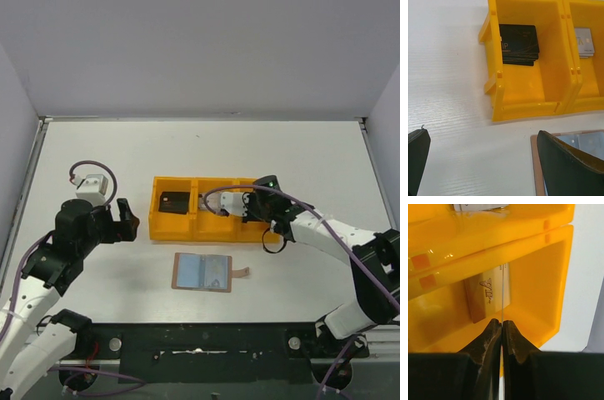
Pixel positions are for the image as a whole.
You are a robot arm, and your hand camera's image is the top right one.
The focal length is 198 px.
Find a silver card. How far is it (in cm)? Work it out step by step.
Pixel: (584, 41)
Opposite edges: (582, 28), (587, 57)
Span in pixels = √((587 - 582)² + (57 - 28)²) = 29 px
Real span ≈ 5.9 cm
Depth = focal length · real span / span in pixels = 198 · 5.9 / 29 = 40.3 cm
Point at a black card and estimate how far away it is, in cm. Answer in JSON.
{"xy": [519, 41], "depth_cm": 34.3}
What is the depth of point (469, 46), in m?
0.331
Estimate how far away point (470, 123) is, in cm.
31.3
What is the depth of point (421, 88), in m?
0.301
